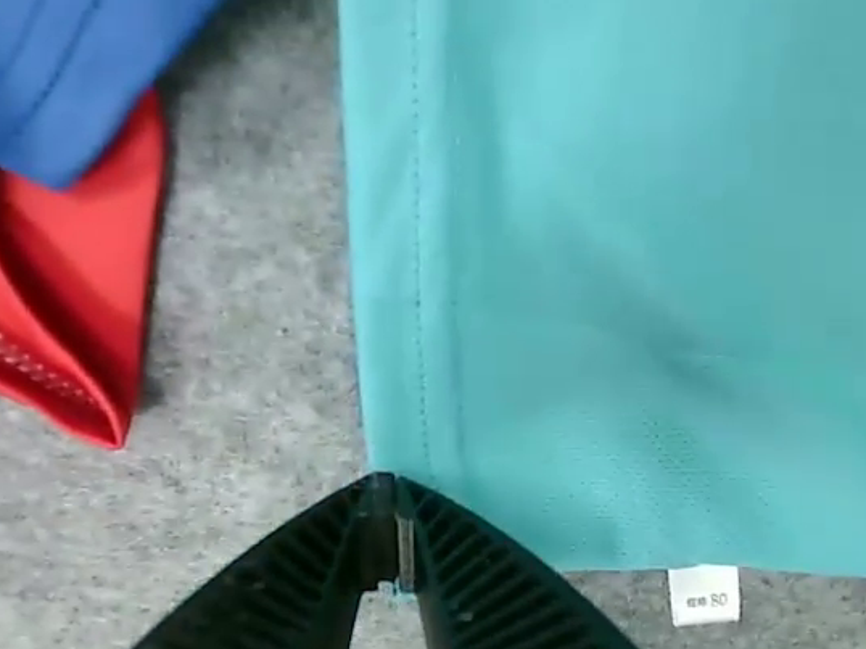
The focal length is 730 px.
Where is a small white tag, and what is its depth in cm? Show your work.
Position in the image: (705, 599)
Endpoints: (670, 598), (739, 591)
Span in pixels = √((739 − 670)² + (598 − 591)²) = 69 px
Real span ≈ 1.6 cm
Distance = focal length × real span / span in pixels = 730 × 1.6 / 69 = 16.9 cm
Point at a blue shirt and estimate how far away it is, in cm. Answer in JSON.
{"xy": [55, 55], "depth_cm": 10.4}
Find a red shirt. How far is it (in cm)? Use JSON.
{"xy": [37, 311], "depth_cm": 13.1}
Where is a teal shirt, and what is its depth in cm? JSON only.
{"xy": [649, 279], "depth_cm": 13.5}
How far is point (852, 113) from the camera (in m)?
0.128
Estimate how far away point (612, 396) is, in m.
0.143
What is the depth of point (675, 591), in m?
0.171
